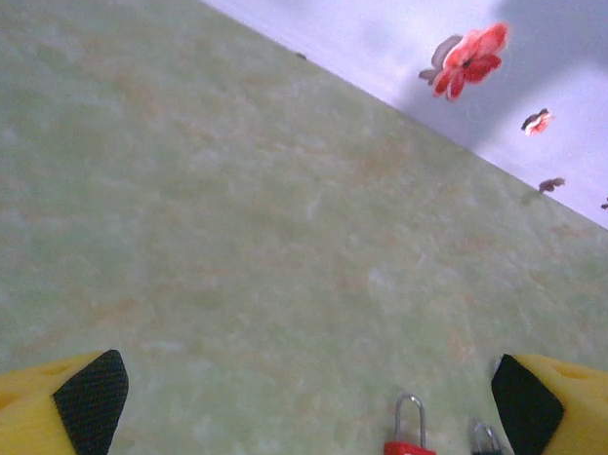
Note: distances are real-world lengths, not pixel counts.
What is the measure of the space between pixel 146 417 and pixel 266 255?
0.159 meters

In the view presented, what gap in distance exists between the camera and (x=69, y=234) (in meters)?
0.283

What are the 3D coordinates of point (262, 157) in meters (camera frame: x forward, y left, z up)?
(0.412, 0.045, 0.075)

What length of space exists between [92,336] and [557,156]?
0.693m

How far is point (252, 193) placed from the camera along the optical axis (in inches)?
15.01

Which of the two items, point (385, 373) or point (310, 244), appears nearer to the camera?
point (385, 373)

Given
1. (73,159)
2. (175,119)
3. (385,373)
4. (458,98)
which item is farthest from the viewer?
(458,98)

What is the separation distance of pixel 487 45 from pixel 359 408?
47.3cm

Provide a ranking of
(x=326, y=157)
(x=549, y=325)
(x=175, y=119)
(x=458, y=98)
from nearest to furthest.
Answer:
(x=175, y=119) → (x=326, y=157) → (x=549, y=325) → (x=458, y=98)

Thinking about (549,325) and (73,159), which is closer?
(73,159)

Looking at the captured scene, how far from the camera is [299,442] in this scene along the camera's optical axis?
284 millimetres

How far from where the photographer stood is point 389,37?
1.667 ft

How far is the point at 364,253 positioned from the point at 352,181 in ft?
0.319

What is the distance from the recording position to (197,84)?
0.422 meters

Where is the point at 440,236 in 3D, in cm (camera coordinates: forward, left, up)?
(48.6, -17.4, -1.1)

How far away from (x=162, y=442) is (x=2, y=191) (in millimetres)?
212

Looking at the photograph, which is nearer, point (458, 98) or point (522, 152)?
point (458, 98)

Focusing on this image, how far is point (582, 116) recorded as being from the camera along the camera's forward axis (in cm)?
55.9

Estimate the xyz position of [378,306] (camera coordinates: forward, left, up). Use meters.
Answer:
(0.383, -0.074, -0.079)

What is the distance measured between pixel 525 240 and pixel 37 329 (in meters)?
0.609

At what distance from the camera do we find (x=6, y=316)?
242mm

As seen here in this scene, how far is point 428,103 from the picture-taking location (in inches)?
22.75

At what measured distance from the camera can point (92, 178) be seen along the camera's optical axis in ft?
1.027
